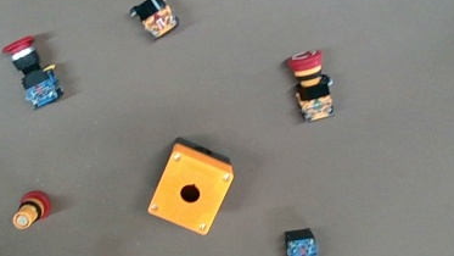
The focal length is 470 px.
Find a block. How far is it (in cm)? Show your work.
Pixel: (197, 178)
Endpoints: (177, 225), (208, 150)
Apparent size = sqrt((208 - 177)^2 + (225 - 150)^2) = 81 px
Real size: about 9.0 cm
Distance = focal length * real size / apparent size = 470 * 9.0 / 81 = 52.2 cm
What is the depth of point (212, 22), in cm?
53.9
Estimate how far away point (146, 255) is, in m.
0.608
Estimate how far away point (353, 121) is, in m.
0.558
